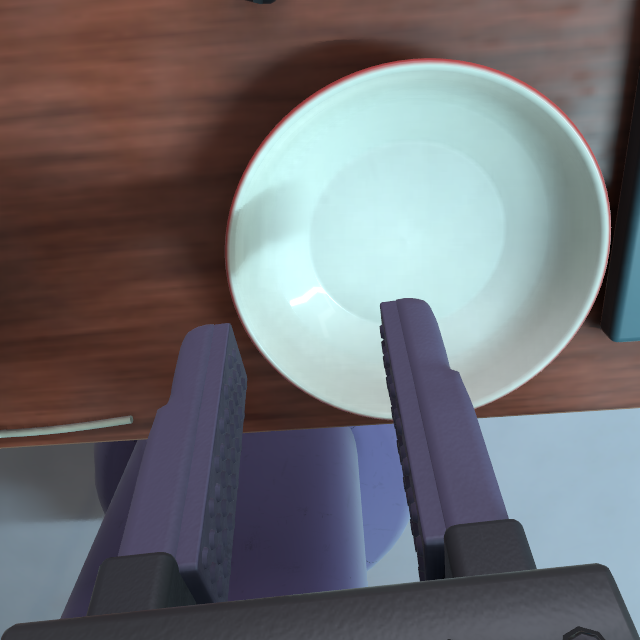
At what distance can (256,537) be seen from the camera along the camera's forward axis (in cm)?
51.9

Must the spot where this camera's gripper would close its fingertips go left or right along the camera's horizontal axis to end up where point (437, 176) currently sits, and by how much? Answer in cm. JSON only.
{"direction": "right", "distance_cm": 3.8}

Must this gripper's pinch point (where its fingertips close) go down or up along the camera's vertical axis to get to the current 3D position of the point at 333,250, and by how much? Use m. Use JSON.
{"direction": "up", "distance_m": 0.027}

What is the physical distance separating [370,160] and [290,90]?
0.103ft

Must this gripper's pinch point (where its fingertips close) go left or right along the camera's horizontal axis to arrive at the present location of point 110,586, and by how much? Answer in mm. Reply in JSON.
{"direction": "left", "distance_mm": 26}

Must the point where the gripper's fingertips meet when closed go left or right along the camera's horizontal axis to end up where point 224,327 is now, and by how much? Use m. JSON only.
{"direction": "left", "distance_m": 0.018}

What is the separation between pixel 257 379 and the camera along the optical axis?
22.6 centimetres

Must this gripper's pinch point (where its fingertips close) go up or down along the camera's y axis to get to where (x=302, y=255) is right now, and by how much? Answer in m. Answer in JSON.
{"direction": "up", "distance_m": 0.025}

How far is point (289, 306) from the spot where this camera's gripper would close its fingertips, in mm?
68

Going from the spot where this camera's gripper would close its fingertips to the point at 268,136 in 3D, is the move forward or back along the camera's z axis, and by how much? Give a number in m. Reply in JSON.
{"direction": "forward", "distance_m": 0.025}

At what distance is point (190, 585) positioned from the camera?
8.6 cm

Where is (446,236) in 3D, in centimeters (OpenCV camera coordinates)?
(4.0, -2.7, 19.1)

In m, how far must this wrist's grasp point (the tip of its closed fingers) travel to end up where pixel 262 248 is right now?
0.063

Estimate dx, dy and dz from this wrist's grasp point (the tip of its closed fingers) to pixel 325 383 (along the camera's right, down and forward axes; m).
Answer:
(0.004, 0.016, 0.066)

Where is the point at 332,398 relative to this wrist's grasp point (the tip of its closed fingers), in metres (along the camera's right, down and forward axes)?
(0.006, 0.021, 0.064)

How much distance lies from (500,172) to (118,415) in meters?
0.165

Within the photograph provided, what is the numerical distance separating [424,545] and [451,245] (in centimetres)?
12.7

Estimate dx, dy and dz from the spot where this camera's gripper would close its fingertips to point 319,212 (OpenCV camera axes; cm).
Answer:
(0.2, -3.8, 5.7)

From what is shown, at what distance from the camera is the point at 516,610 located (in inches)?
2.45

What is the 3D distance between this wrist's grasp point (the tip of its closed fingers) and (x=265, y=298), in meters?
0.063
